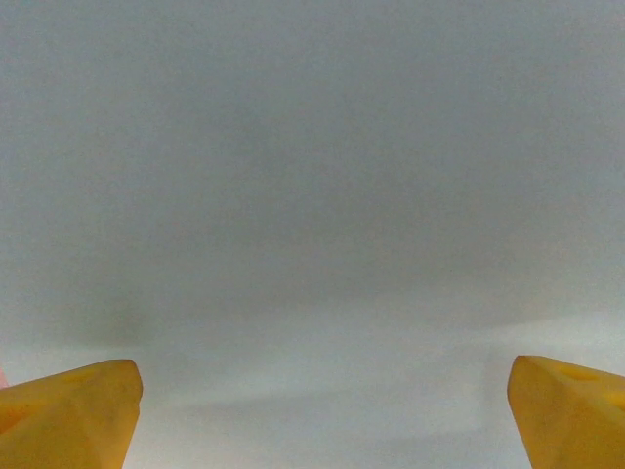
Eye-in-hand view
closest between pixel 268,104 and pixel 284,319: Pixel 268,104.
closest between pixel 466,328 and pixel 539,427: Pixel 539,427.
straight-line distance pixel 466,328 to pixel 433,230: 0.032 m.
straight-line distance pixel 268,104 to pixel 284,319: 0.055 m.
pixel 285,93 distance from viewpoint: 0.081 m.
